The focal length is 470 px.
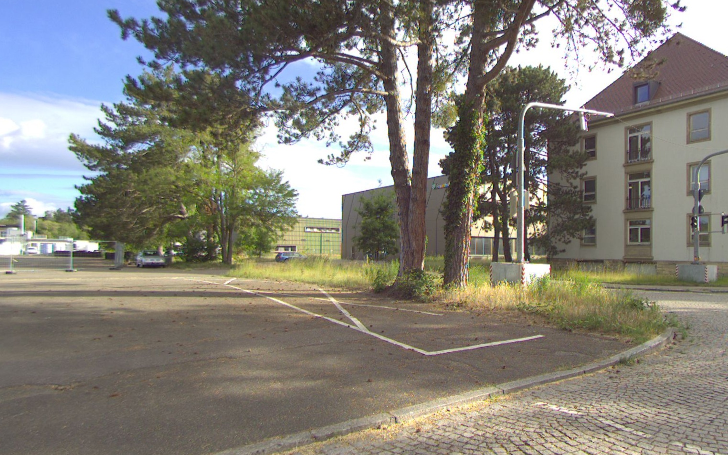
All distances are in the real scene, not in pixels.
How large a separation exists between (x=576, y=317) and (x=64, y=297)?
11052 mm

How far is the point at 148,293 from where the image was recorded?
1210 centimetres

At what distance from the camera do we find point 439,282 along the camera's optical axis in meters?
13.6

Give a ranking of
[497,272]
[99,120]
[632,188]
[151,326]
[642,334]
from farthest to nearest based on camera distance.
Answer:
[99,120] > [632,188] > [497,272] > [151,326] > [642,334]

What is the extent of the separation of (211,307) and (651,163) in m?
35.0

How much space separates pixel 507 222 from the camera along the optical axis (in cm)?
3440

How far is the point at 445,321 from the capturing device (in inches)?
356

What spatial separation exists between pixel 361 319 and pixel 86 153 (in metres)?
40.8

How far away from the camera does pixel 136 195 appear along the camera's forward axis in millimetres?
46174

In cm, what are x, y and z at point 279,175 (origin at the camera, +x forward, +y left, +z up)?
(4007, 706, 414)

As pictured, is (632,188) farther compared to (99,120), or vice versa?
(99,120)

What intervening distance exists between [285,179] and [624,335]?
114ft

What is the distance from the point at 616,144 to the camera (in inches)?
1436

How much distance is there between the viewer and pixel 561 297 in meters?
11.5

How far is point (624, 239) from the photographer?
35578 mm

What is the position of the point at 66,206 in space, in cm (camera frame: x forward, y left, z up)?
(4480, 2701, 176)

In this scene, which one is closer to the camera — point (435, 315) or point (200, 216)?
point (435, 315)

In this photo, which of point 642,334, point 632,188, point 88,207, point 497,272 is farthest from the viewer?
point 88,207

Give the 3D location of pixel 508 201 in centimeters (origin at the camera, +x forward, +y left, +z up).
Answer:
(1595, -499, 85)

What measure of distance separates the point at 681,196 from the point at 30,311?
122 ft

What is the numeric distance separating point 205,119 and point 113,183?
35.3 metres

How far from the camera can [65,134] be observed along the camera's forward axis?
41.7 meters

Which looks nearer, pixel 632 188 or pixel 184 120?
pixel 184 120
